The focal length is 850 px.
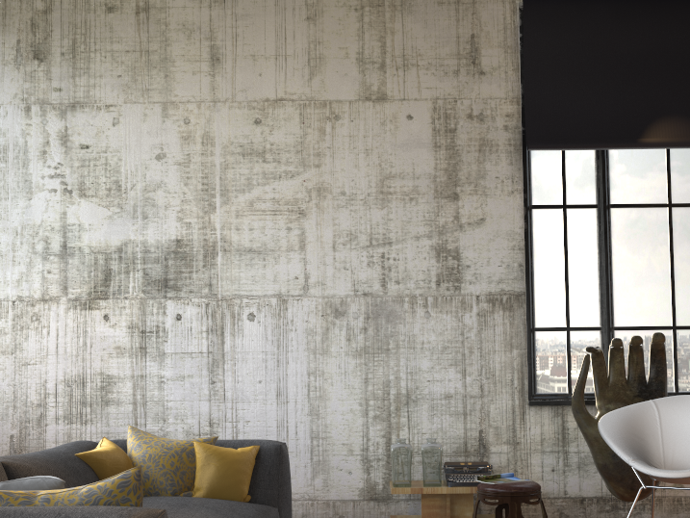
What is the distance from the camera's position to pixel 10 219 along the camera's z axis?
722cm

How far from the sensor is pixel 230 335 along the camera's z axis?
7.04 meters

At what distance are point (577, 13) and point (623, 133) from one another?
3.56 ft

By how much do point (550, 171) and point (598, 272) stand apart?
94 centimetres

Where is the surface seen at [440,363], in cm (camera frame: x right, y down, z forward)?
(78, 86, 696)

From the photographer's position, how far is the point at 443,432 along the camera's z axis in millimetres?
6879

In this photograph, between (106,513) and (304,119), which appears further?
(304,119)

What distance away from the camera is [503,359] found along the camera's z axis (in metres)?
6.95

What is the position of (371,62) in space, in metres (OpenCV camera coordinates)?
(0.23, -1.65, 7.34)

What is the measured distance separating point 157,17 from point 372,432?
12.9 ft

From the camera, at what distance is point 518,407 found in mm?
6896

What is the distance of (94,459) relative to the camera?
4.14 meters

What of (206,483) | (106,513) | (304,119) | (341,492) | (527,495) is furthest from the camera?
(304,119)

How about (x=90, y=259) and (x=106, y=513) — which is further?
(x=90, y=259)

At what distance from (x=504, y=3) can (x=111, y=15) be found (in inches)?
131

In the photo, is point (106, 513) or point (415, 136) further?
point (415, 136)

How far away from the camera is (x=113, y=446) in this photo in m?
4.35

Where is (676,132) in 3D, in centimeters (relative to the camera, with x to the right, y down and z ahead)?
(276, -105, 716)

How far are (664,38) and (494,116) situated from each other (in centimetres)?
158

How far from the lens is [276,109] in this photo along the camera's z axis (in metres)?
7.30

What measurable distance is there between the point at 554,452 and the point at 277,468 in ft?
10.4

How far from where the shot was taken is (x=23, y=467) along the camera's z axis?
11.6 ft

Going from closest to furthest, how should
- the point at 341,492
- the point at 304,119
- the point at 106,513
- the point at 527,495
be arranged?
the point at 106,513
the point at 527,495
the point at 341,492
the point at 304,119
